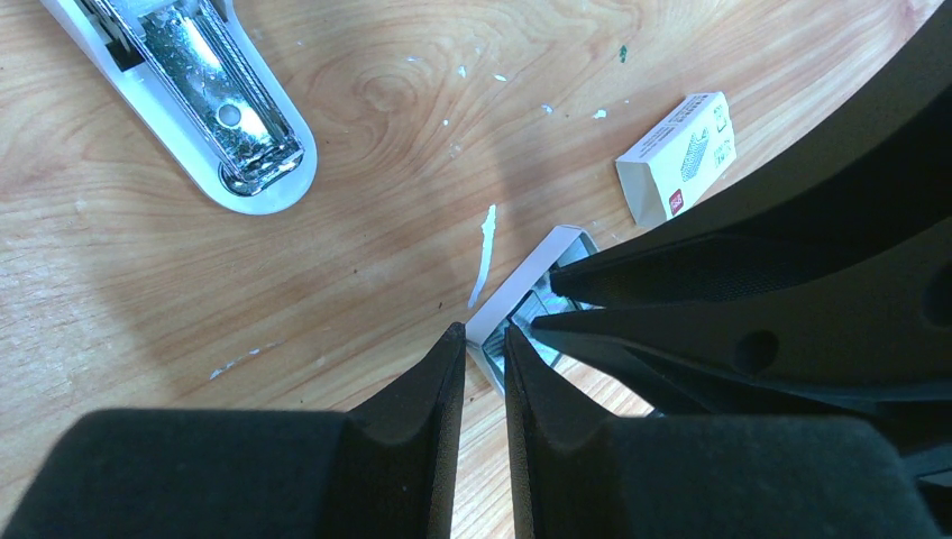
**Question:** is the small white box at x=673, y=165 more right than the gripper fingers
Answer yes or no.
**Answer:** Yes.

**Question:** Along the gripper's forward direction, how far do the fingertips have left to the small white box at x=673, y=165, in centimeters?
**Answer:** Roughly 7 cm.

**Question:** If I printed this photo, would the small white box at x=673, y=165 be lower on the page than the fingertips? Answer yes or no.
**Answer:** No.

